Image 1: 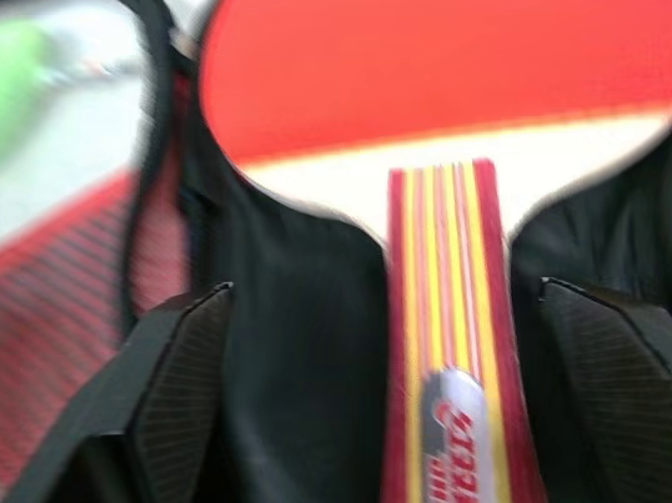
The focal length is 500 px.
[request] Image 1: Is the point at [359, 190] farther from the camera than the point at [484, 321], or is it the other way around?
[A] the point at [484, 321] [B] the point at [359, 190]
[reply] [B] the point at [359, 190]
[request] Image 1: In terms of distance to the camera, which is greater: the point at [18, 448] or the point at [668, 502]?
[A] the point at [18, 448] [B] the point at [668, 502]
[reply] [A] the point at [18, 448]
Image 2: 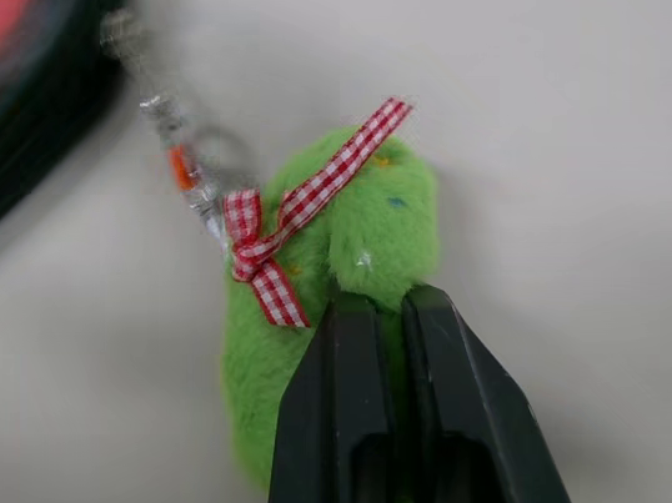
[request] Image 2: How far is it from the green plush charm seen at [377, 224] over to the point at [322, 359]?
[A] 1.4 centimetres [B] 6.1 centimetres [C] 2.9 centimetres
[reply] [C] 2.9 centimetres
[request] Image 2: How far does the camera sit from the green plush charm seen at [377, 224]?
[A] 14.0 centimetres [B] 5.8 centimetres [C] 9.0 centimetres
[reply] [C] 9.0 centimetres
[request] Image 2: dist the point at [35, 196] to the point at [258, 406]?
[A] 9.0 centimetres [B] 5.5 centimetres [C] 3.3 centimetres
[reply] [A] 9.0 centimetres
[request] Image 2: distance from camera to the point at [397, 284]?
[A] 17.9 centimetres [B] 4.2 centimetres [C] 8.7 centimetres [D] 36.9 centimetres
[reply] [C] 8.7 centimetres
